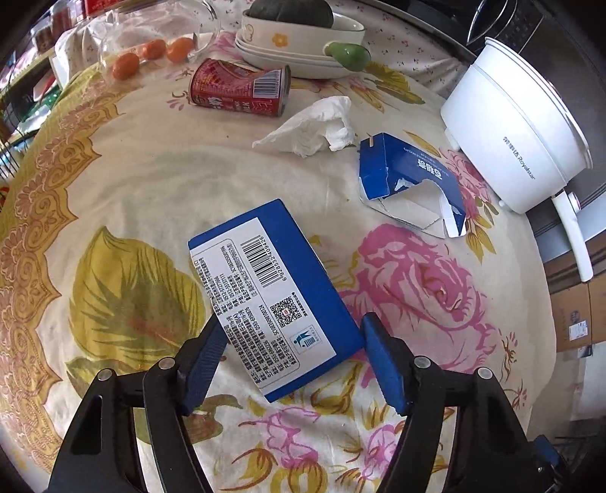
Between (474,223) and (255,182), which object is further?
(474,223)

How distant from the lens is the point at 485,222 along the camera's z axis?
19.8cm

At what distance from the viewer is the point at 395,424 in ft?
0.356

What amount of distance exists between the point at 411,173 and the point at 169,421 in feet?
0.632

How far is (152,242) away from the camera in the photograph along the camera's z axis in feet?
0.409

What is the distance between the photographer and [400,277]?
5.62 inches

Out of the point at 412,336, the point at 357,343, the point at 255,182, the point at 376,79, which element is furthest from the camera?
the point at 376,79

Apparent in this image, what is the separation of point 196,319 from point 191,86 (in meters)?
0.182

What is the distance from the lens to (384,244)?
0.150m

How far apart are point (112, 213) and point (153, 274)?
60mm

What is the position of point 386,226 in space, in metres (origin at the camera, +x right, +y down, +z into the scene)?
(0.064, -0.021, 0.156)

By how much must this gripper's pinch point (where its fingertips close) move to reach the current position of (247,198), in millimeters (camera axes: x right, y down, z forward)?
(-32, -73, 17)

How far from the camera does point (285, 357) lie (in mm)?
99

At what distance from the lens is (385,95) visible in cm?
24.1

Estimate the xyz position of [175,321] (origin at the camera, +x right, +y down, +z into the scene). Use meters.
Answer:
(-0.067, 0.036, 0.113)

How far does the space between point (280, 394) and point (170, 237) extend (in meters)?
0.108

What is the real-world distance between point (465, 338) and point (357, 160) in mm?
167

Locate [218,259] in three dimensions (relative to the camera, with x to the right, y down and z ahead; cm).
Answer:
(-3.8, 0.2, 10.8)

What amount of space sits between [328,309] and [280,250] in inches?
1.45

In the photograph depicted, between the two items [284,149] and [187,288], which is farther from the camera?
[284,149]

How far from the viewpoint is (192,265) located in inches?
4.97

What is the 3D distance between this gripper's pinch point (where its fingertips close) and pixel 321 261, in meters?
0.037

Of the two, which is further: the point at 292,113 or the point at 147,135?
the point at 292,113

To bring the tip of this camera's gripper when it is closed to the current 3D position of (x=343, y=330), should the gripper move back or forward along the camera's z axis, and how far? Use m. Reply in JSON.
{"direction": "back", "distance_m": 0.025}

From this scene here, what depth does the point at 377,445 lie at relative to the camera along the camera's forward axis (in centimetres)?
10.3

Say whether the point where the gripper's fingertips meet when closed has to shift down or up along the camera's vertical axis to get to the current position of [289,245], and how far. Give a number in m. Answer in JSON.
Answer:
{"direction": "up", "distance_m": 0.040}

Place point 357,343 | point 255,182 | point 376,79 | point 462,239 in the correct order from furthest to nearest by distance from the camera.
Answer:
point 376,79
point 462,239
point 255,182
point 357,343
